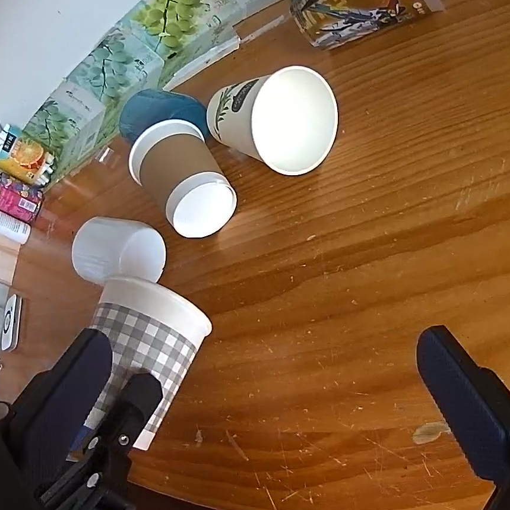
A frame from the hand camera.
Imagine walking toward the camera from a point far beyond both objects along its line of sight. Which would you reach first, the grey-and-white checked paper cup located at (156, 330) or the brown-sleeved paper cup located at (172, 162)? Format: JSON Answer: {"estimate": "the brown-sleeved paper cup"}
Would the test x > width / 2 evaluate to true for the grey-and-white checked paper cup located at (156, 330)? Format: JSON Answer: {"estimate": "no"}
If this photo were rotated 180 degrees, would the grey-and-white checked paper cup located at (156, 330) end up right of centre? Format: JSON Answer: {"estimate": "yes"}
If the lens is focused on the grey-and-white checked paper cup located at (156, 330), should I tell the photographer to turn the focus nearer or farther to sharpen the brown-sleeved paper cup located at (172, 162)? Format: JSON Answer: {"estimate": "farther"}
